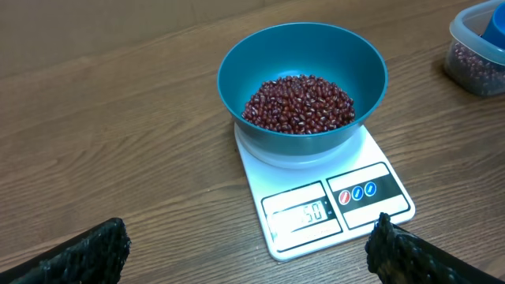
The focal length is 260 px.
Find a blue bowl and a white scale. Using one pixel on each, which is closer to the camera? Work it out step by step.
Blue bowl: pixel (295, 48), depth ≈ 32.4 cm
White scale: pixel (323, 193), depth ≈ 26.8 cm
Comparison: 26.8 < 32.4
Answer: white scale
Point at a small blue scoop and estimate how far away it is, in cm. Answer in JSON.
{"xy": [493, 35], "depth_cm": 32.1}
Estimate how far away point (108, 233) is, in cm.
8.4
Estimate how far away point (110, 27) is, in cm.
49.4
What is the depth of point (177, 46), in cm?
49.6
